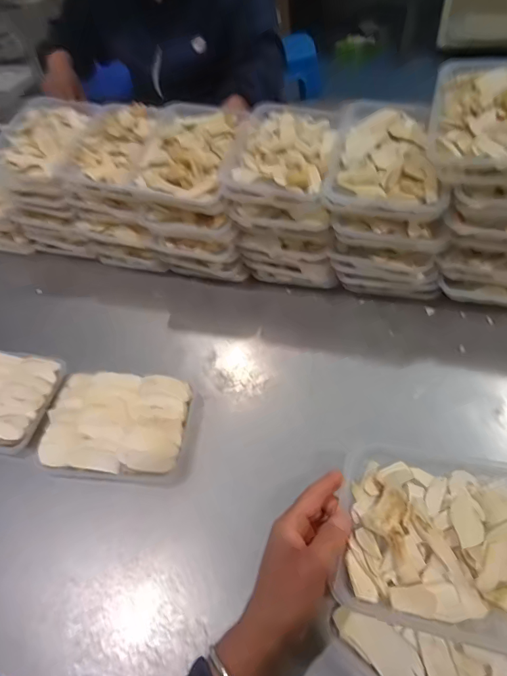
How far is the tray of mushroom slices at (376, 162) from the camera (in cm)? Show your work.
Edges: (392, 103), (392, 221)
Actual span ≈ 14.1 cm
Span in pixels = 221 − 103 = 118 px
Focal length ≈ 410 px
Distance from the camera = focal length × actual span / span in pixels = 410 × 14.1 / 118 = 49.0 cm
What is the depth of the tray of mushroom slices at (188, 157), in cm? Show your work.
Edges: (220, 109), (187, 205)
Actual span ≈ 14.0 cm
Span in pixels = √((220 − 187)² + (205 − 109)²) = 102 px
Distance from the camera = focal length × actual span / span in pixels = 410 × 14.0 / 102 = 56.3 cm
